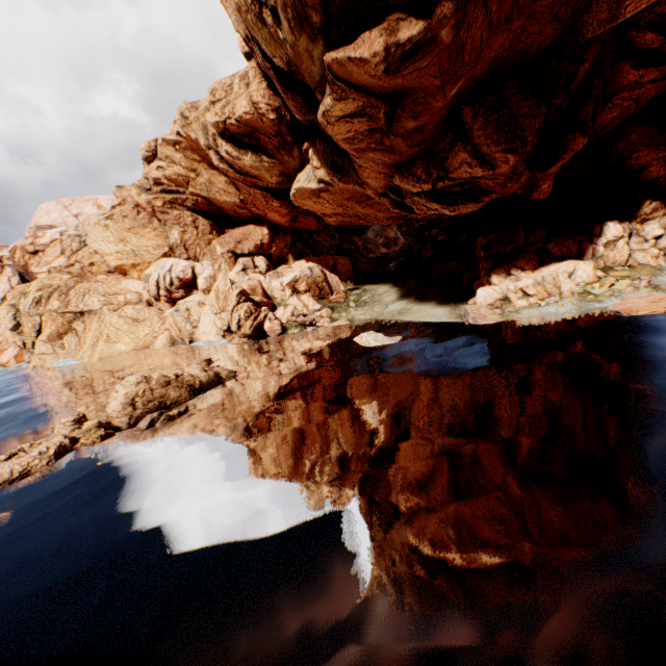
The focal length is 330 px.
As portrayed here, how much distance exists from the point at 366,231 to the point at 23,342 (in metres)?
65.9

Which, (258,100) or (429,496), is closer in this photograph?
(429,496)

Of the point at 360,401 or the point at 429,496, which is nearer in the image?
the point at 429,496

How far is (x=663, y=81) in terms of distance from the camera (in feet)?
91.5

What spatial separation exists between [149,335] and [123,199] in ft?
83.4

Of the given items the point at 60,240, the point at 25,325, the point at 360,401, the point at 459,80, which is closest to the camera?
the point at 360,401

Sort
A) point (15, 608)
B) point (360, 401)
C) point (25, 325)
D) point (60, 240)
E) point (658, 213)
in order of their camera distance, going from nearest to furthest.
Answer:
point (15, 608)
point (360, 401)
point (658, 213)
point (25, 325)
point (60, 240)

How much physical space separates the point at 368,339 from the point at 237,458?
1705cm

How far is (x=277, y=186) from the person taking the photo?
4534 centimetres

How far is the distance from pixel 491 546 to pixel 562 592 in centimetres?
151

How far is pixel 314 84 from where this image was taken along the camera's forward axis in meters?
23.8

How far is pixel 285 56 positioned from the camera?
23281 mm

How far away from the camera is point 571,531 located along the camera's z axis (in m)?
7.89

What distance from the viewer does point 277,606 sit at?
741 centimetres

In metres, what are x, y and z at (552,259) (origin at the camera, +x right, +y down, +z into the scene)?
(21.85, -7.32, 33.22)

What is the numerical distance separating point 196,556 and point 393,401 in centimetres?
1062

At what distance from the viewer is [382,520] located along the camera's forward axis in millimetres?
9227

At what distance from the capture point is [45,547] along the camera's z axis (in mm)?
10711

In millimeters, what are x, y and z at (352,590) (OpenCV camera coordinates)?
(430, 5746, 7430)

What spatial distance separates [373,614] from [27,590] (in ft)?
31.3

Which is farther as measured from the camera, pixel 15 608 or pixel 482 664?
pixel 15 608

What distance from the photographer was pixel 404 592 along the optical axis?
7168mm

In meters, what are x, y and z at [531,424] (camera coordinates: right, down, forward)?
(7.53, 3.46, 12.64)
